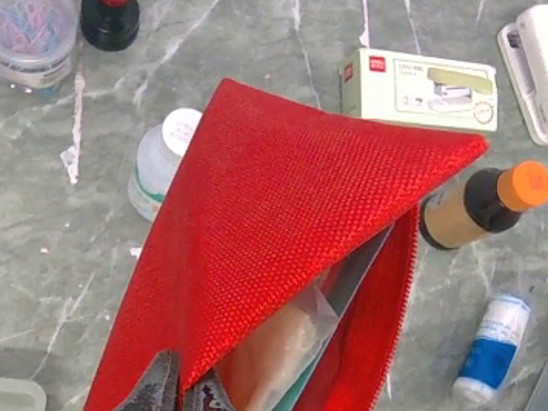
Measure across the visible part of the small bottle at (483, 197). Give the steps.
Actual span ≈ 4.2 cm
Edges: (475, 173), (496, 233)
Span in the image = √((496 − 475)² + (233 − 173)²) = 64 px
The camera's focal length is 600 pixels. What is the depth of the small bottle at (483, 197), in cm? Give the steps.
Depth = focal length × actual span / span in the image = 600 × 4.2 / 64 = 39.4 cm
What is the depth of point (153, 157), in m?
0.344
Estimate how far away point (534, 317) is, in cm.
47.5
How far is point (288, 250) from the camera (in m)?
0.129
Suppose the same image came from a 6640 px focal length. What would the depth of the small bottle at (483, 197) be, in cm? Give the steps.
Depth = focal length × actual span / span in the image = 6640 × 4.2 / 64 = 435.8 cm
